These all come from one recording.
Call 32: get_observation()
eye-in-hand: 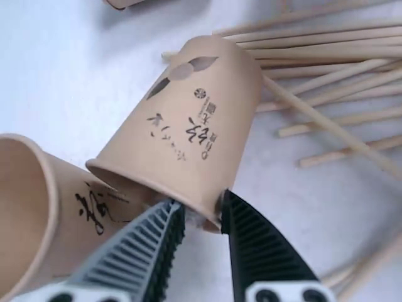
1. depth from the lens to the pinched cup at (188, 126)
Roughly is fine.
about 12 cm
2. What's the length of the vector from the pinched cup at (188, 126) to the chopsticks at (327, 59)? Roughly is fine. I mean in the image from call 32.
about 9 cm
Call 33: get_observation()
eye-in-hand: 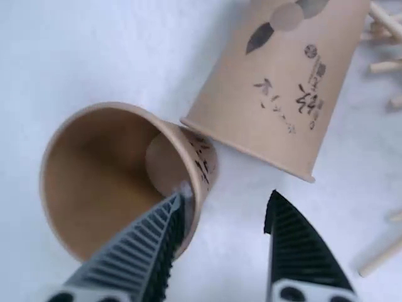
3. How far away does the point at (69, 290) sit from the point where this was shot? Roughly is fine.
about 8 cm
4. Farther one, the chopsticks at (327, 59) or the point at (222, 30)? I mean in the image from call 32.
the point at (222, 30)
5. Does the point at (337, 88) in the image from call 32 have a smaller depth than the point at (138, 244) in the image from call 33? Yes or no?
no
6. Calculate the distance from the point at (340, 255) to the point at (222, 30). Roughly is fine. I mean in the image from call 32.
about 14 cm
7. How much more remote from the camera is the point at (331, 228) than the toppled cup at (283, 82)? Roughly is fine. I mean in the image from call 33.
about 6 cm
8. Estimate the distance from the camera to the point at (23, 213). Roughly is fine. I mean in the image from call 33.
about 23 cm
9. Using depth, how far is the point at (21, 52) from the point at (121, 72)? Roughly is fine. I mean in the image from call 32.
about 11 cm
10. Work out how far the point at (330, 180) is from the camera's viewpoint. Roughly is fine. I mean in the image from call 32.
about 15 cm
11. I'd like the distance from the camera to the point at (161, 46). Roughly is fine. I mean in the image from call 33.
about 18 cm
